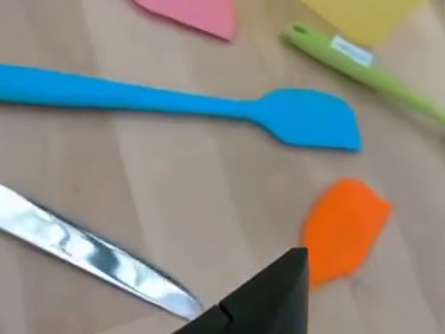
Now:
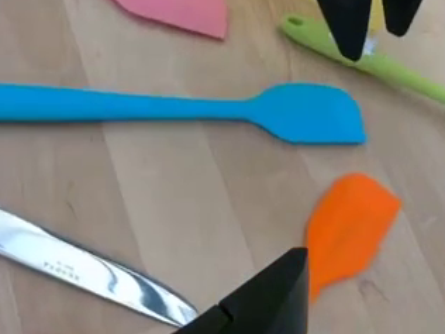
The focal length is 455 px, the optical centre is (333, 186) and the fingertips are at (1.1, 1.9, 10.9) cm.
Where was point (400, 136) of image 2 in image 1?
[393, 146]
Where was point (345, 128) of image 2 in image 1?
[343, 135]
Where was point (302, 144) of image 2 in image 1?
[301, 146]
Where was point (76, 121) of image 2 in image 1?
[86, 108]
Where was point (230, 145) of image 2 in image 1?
[233, 143]
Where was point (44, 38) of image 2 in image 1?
[58, 25]
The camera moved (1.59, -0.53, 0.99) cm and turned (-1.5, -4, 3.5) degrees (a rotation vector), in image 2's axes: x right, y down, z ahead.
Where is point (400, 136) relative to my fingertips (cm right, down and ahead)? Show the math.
Match in image 1: (393, 146)
Lens distortion: small
Corrected for the turn = (393, 146) rotated by (1.5, 4, -3.5) degrees = (423, 129)
Disparity in x = 423 - 400 = 23 px
Pixels from centre = 423 - 333 = 90 px
Depth = (focal length × move right - pixels from centre × move ahead) / disparity = (455 × 1.59 - 90 × 0.99) / 23 = (723.45 - 89.1) / 23 = 634.35 / 23 = 27.6 cm
Right of the camera = (x - centre x) × depth / focal length = (400 - 333) × 27.6 / 455 = 4.1 cm
Down from the camera = (y - centre y) × depth / focal length = (136 - 186) × 27.6 / 455 = -3.0 cm
From the fingertips = (right, down, depth) - fingertips = (4.1, -3.0, 27.6) - (1.1, 1.9, 10.9) = (3.0, -4.9, 16.7) cm
Would the fingertips close on that exact spot? no
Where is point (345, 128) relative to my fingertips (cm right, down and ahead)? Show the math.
Match in image 1: (343, 135)
Lens distortion: small
Corrected for the turn = (343, 135) rotated by (1.5, 4, -3.5) degrees = (371, 121)
Disparity in x = 371 - 345 = 26 px
Pixels from centre = 371 - 333 = 38 px
Depth = (focal length × move right - pixels from centre × move ahead) / disparity = (455 × 1.59 - 38 × 0.99) / 26 = (723.45 - 37.62) / 26 = 685.83 / 26 = 26.4 cm
Right of the camera = (x - centre x) × depth / focal length = (345 - 333) × 26.4 / 455 = 0.7 cm
Down from the camera = (y - centre y) × depth / focal length = (128 - 186) × 26.4 / 455 = -3.4 cm
From the fingertips = (right, down, depth) - fingertips = (0.7, -3.4, 26.4) - (1.1, 1.9, 10.9) = (-0.4, -5.3, 15.5) cm
Would the fingertips close on that exact spot? no
